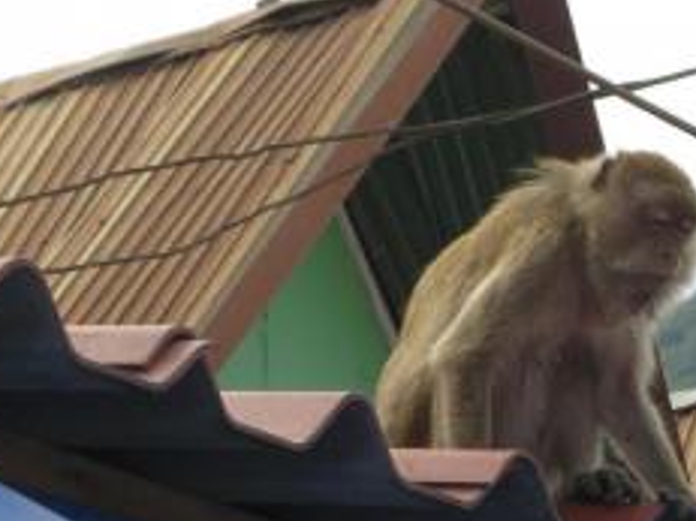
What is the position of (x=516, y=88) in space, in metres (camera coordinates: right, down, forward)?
(0.65, -0.66, 12.58)

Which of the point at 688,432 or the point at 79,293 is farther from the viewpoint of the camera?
the point at 688,432

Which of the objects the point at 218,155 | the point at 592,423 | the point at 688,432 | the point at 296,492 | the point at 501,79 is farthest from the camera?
the point at 688,432

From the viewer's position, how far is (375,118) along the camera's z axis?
433 inches

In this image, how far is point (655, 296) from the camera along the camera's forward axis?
7892 mm

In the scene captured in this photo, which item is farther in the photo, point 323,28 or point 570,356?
point 323,28

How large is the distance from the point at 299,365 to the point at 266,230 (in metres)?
1.48

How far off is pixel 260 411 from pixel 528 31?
757 cm

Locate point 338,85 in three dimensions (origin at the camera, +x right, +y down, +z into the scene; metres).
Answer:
(-0.03, -0.59, 11.09)

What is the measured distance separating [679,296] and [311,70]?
3.50 metres

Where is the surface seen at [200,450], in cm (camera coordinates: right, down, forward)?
(-20, 25, 438)

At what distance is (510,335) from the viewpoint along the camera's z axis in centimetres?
777

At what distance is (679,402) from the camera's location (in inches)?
634

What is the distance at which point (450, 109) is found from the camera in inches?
491

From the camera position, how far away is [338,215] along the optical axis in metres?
12.2

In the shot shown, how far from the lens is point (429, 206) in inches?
496

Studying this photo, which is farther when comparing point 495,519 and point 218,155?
point 218,155

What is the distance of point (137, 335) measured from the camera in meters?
4.33

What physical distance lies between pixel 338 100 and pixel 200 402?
6846 millimetres

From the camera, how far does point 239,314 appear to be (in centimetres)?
1051

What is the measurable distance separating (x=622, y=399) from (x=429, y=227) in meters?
4.72

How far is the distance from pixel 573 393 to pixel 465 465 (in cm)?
316

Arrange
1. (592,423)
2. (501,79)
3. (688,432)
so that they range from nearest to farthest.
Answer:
(592,423)
(501,79)
(688,432)
